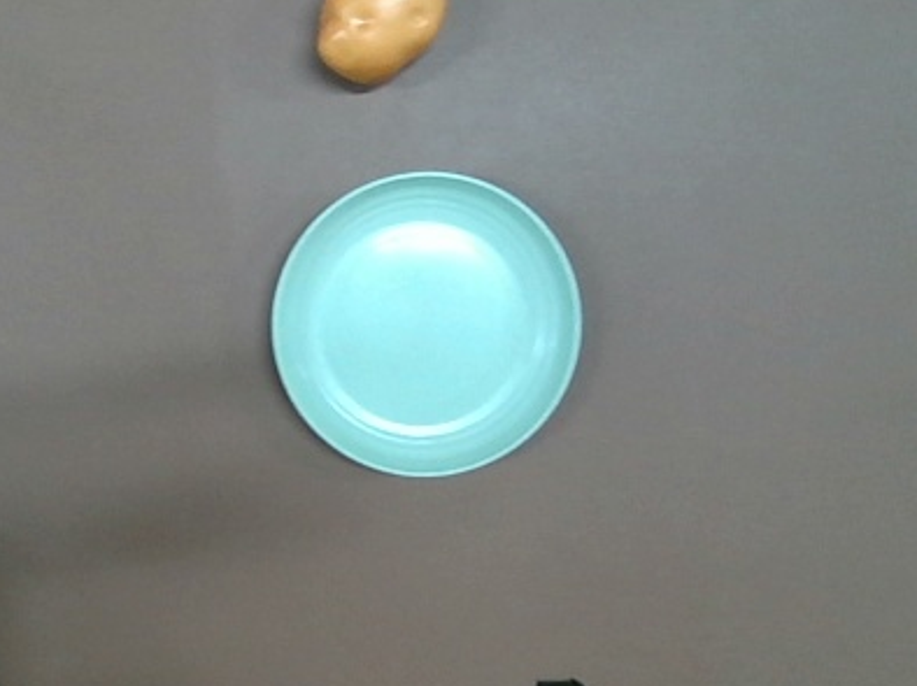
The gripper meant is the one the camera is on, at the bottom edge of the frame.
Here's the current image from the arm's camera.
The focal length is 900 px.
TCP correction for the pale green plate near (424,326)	Right by 0.07 meters, then up by 0.02 meters
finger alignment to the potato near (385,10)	Right by 0.04 meters, then up by 0.21 meters
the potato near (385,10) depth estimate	0.52 meters
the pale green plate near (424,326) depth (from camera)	0.59 meters
